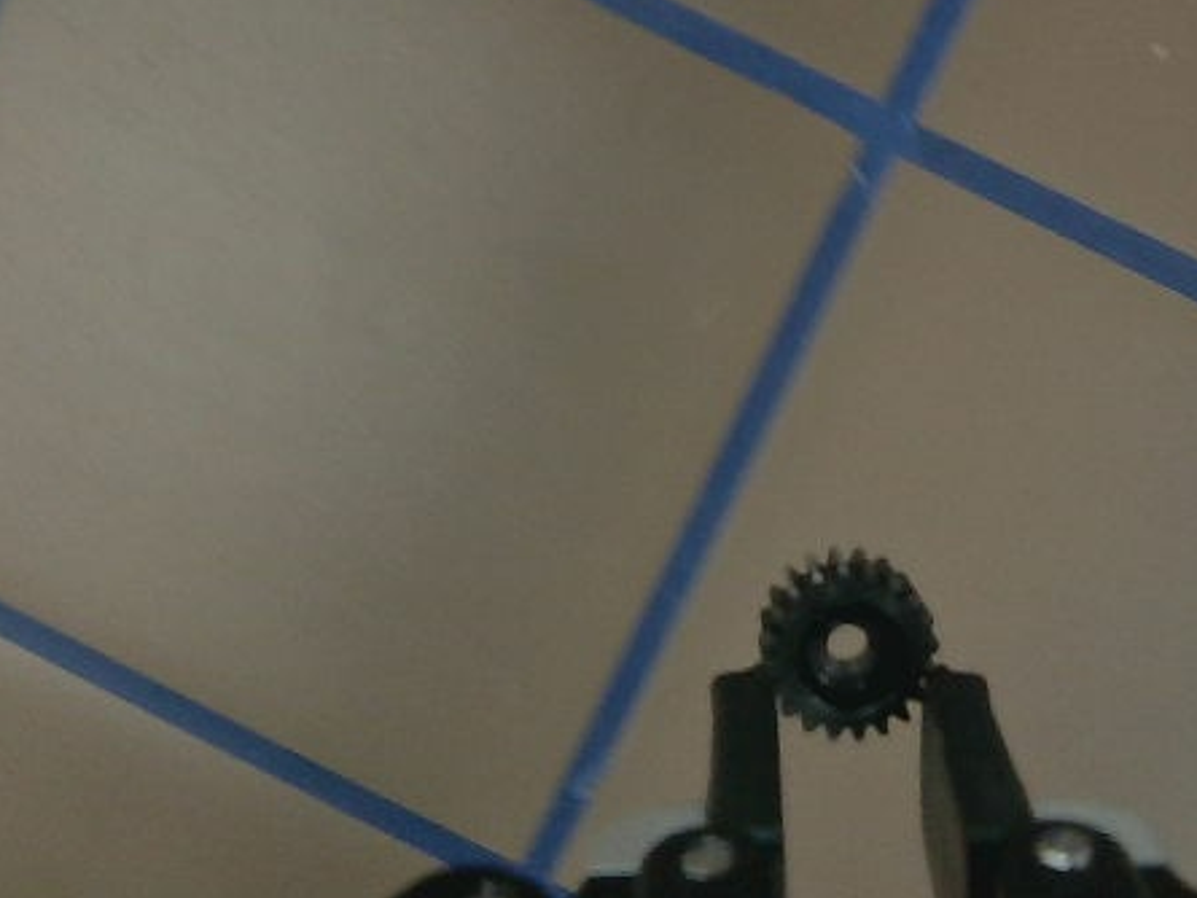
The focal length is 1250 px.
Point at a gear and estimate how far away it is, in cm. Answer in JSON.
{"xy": [848, 630], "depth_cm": 18.1}
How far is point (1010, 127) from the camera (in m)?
0.324
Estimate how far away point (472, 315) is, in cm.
34.4
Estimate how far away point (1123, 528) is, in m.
0.335
